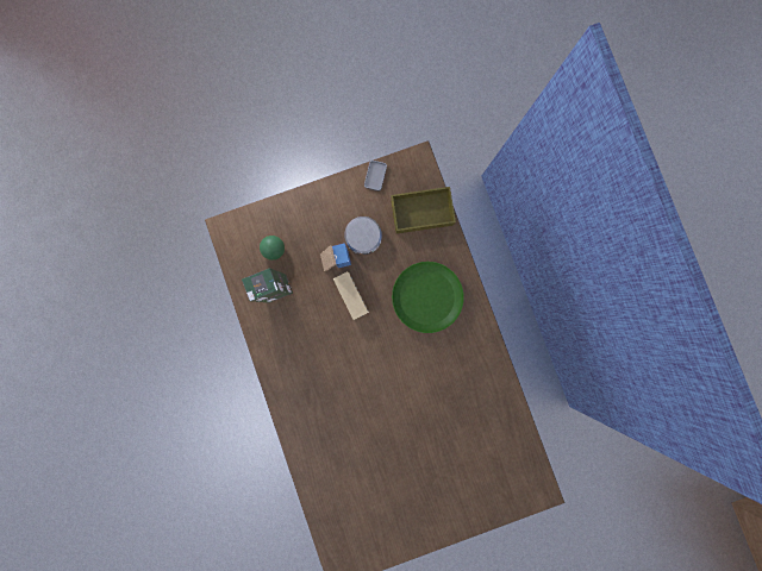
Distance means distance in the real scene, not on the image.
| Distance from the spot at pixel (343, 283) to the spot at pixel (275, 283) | 0.171 m |
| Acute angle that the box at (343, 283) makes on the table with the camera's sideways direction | 63° |
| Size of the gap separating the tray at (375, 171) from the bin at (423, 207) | 0.033 m |
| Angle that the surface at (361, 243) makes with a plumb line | 89° |
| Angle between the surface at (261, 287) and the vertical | 89° |
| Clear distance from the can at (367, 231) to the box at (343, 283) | 0.049 m |
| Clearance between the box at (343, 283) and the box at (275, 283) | 0.101 m |
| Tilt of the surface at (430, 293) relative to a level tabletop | 0° |
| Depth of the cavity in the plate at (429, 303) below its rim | 0.016 m |
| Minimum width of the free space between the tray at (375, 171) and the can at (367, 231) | 0.072 m |
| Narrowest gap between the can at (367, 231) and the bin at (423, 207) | 0.034 m |
